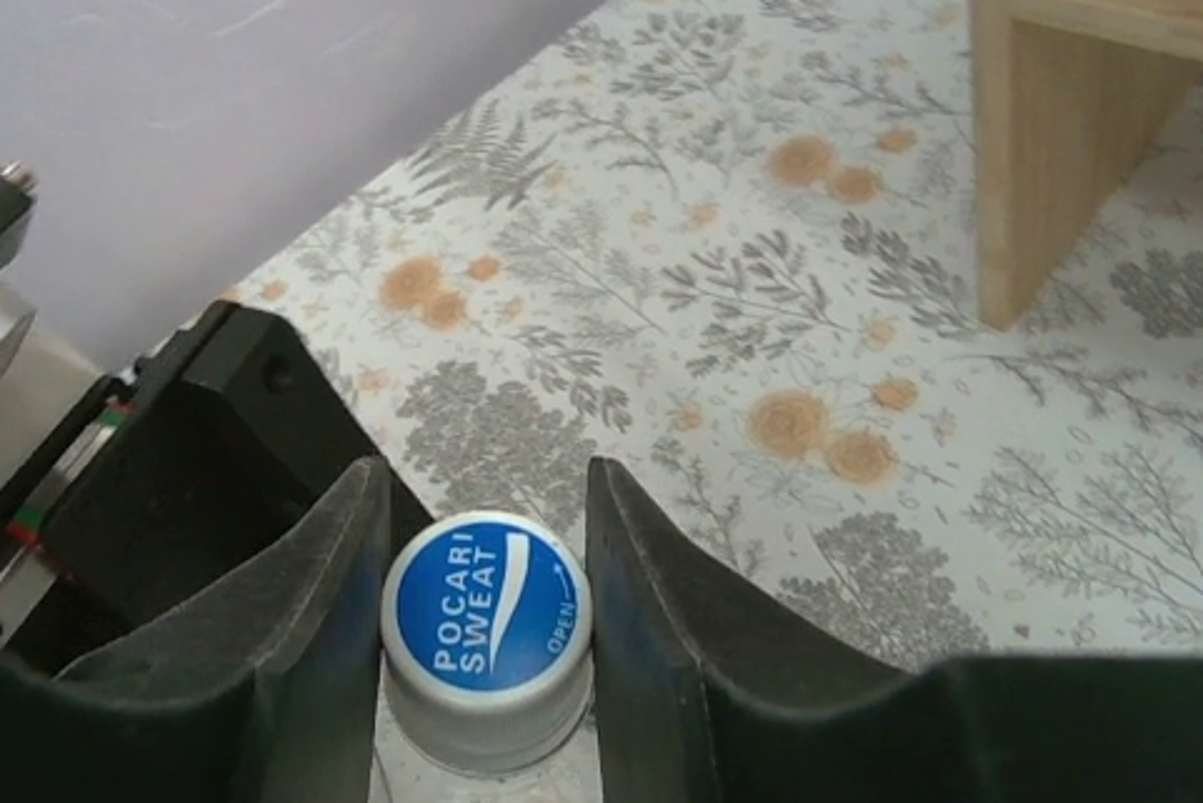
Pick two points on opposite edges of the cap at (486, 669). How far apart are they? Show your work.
Actual span ≈ 3.4 cm
Edge pixels: (486, 511), (486, 774)
Span in pixels = 774 − 511 = 263 px
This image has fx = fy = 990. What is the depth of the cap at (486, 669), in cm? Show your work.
Depth = focal length × actual span ÷ span in pixels = 990 × 3.4 ÷ 263 = 12.8 cm
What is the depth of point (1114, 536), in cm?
41.8
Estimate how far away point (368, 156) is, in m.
0.780
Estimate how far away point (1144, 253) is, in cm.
48.1
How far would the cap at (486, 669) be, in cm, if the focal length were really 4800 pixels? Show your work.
Depth = focal length × actual span ÷ span in pixels = 4800 × 3.4 ÷ 263 = 62.1 cm
